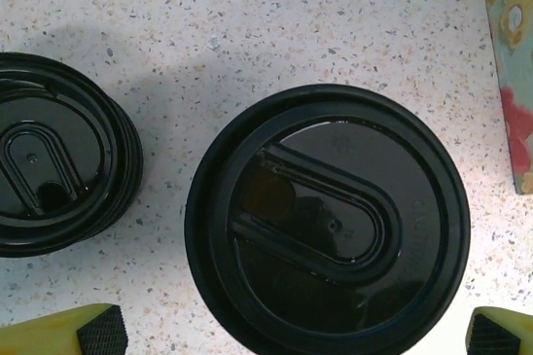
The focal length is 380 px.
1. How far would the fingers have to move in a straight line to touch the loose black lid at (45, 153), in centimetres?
About 15.6 centimetres from the loose black lid at (45, 153).
